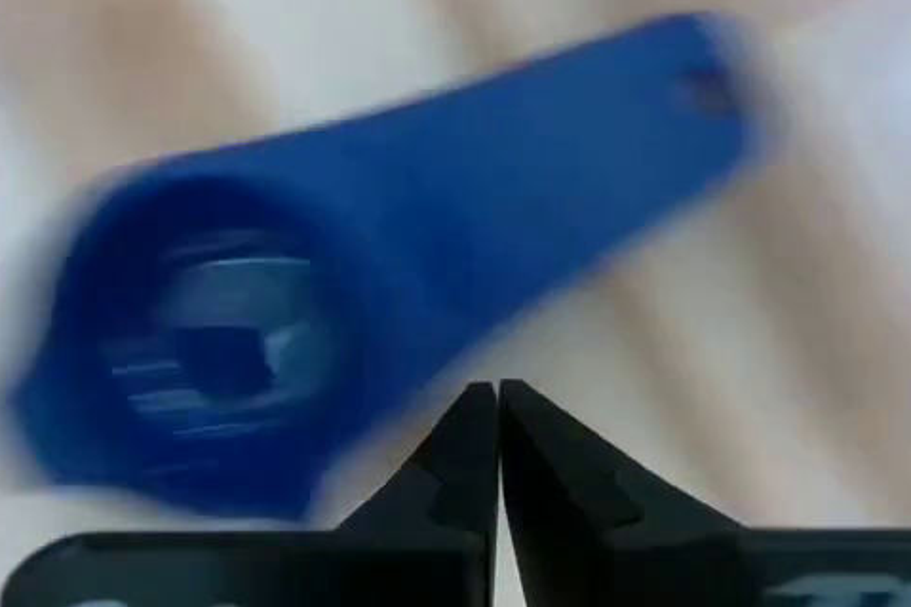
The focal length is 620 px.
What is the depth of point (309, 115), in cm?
10.7
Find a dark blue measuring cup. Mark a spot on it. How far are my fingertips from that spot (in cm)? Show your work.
Where the fingertips would meet: at (494, 408), depth ≈ 11.0 cm
Dark blue measuring cup: at (337, 265), depth ≈ 10.3 cm
Forward = object depth - fingertip depth = 10.3 - 11.0 = -0.7 cm
Right of the fingertips ≈ -2.7 cm
Down from the fingertips ≈ -2.5 cm
Straight-line distance = √(forward² + right² + down²) = √((-0.7)² + (-2.7)² + (-2.5)²) = 3.7 cm
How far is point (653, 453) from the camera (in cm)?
11.4
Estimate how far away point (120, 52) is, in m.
0.105
